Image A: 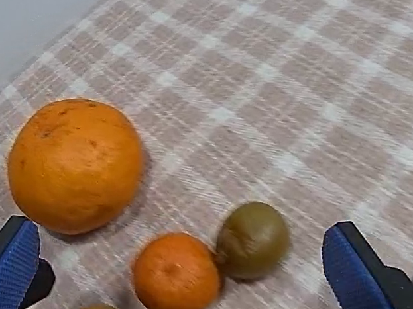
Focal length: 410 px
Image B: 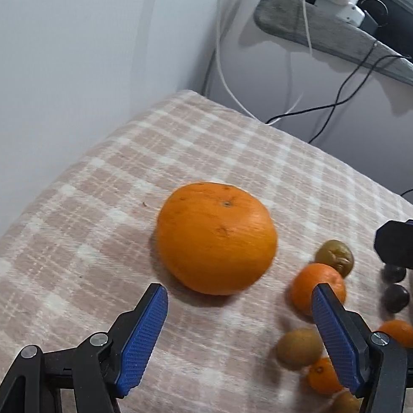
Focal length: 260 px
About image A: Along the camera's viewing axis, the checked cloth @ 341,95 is 0.215 m out.
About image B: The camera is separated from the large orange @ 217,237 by 0.129 m.
